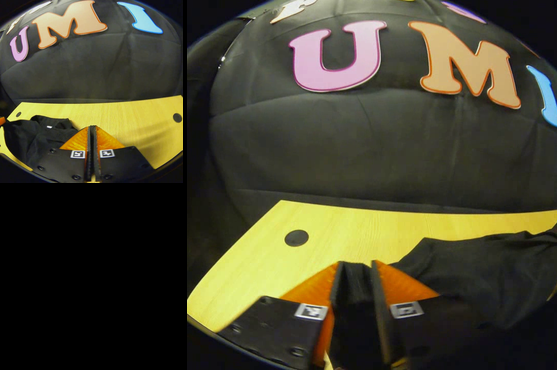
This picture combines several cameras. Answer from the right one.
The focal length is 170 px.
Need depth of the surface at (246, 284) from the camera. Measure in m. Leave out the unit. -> 0.144
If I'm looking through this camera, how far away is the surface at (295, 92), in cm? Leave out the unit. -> 33.8
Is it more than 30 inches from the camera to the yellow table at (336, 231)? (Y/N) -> N
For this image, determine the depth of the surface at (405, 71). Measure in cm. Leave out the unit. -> 30.0
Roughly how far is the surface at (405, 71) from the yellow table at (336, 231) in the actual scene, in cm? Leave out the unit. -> 44.7
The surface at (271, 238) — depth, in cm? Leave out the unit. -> 25.4
